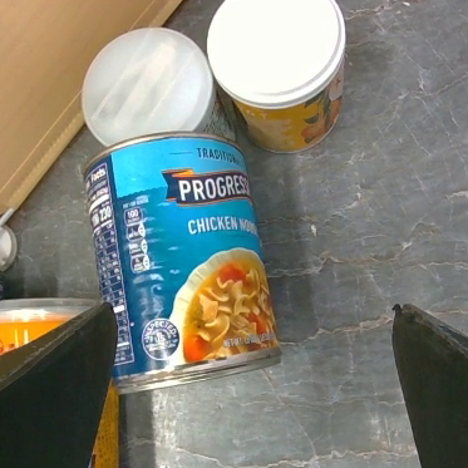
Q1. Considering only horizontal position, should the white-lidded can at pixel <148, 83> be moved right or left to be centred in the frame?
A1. Right

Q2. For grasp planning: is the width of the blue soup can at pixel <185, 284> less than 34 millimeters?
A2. No

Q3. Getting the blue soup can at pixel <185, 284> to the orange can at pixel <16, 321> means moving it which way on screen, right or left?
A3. Left

